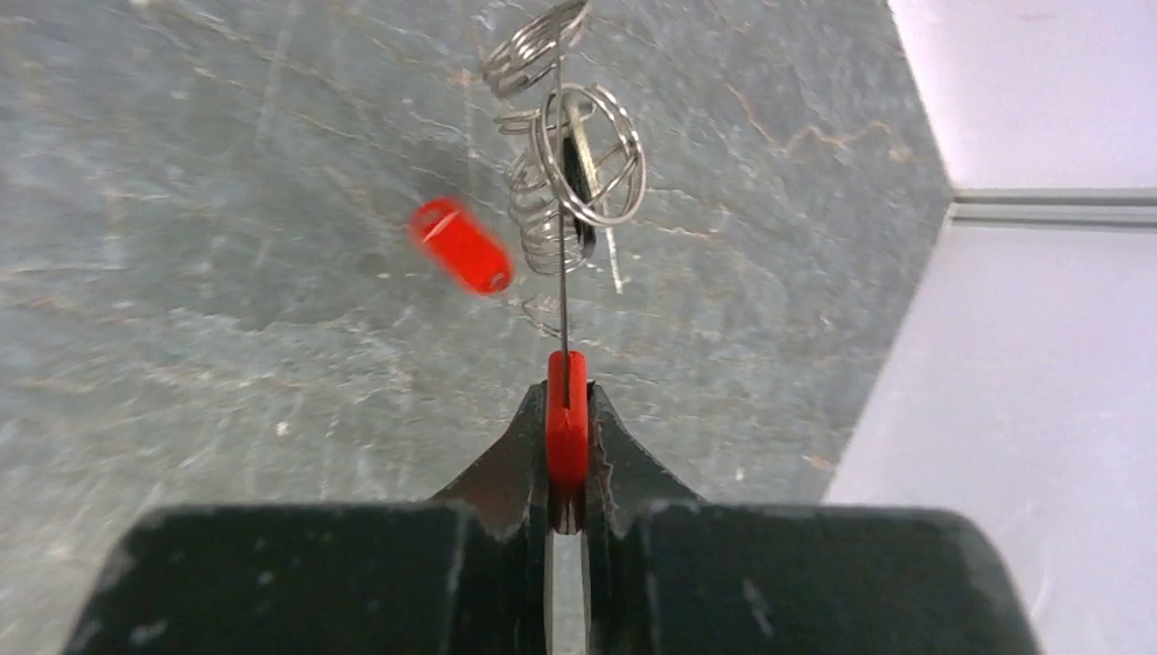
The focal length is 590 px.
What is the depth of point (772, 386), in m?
0.459
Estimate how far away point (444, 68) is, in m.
0.253
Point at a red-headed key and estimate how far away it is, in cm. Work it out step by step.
Position in the image: (448, 231)
Opposite edges: (422, 206), (503, 287)
Apparent size = √((503 − 422)² + (287 − 206)²) = 115 px
True size ≈ 5.0 cm
Distance from the camera = focal length × true size ÷ apparent size = 590 × 5.0 ÷ 115 = 25.7 cm
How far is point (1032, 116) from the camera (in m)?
0.519
